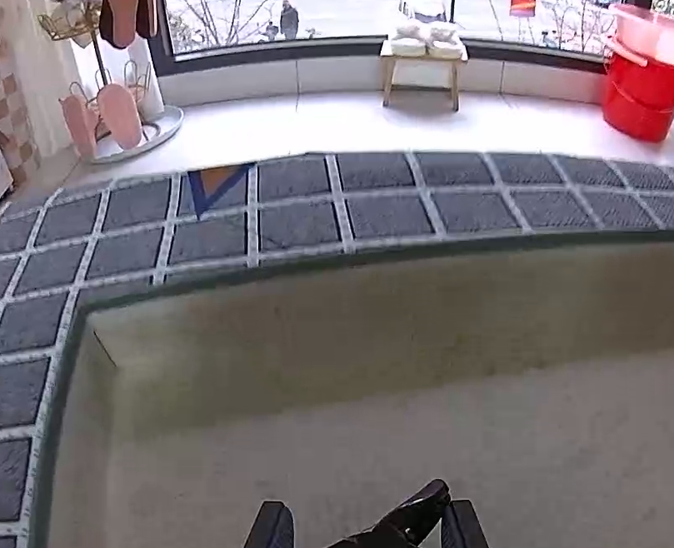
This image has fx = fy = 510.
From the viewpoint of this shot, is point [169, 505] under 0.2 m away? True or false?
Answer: true
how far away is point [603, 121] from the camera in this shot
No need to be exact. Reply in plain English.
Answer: In camera coordinates, point [603, 121] has a depth of 1.66 m.
